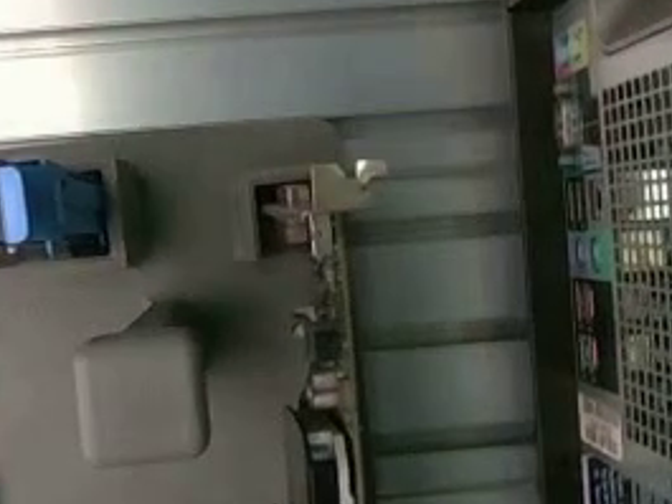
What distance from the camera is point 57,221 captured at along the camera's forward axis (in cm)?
21.6

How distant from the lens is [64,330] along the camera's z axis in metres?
0.359

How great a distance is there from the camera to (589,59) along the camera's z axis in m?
0.333

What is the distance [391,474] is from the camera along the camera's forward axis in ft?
1.242

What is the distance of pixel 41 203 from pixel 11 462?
18.1 cm

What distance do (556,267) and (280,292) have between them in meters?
0.100

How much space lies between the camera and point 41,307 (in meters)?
0.357

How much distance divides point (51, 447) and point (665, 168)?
22.9 centimetres

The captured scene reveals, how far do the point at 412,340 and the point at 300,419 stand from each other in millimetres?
82

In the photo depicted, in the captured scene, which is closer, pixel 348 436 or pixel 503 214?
pixel 348 436

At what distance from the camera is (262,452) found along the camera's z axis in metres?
0.369

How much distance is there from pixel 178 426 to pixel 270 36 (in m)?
0.188

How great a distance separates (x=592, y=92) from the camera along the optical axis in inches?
13.10

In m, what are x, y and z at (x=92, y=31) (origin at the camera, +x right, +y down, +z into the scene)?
(-0.090, -0.082, 0.363)

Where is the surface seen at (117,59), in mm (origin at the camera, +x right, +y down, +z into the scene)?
(-81, -71, 364)

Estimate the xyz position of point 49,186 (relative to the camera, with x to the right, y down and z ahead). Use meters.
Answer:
(-0.062, -0.014, 0.213)

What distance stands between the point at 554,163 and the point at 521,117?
20 mm

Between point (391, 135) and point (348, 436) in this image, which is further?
point (391, 135)

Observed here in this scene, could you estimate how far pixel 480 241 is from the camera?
0.378 metres

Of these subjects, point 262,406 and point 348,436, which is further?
point 262,406

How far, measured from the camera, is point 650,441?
1.014 feet
